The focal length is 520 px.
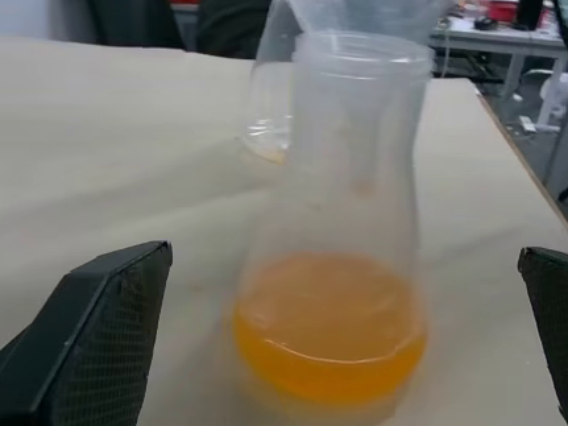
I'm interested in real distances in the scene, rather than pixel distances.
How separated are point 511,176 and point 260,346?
0.299 meters

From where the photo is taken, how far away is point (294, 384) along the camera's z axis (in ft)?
0.642

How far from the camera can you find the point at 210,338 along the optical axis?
222 millimetres

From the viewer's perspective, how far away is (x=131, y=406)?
0.078m

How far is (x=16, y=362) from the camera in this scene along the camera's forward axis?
62mm

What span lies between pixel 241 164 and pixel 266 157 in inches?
0.82

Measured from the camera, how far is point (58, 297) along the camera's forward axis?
0.240 ft

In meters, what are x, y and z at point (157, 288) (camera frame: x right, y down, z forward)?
(-0.023, 0.014, 0.095)

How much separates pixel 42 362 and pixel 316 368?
0.143 m

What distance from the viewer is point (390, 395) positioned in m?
0.201

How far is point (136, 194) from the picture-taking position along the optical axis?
1.135ft

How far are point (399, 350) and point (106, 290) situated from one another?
15.7cm

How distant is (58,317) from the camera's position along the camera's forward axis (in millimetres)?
68

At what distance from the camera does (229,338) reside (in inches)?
8.71

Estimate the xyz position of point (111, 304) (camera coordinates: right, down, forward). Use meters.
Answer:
(-0.024, 0.013, 0.073)

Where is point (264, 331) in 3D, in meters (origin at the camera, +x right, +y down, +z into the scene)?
(-0.008, 0.047, 0.203)

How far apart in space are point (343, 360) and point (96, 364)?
0.142m
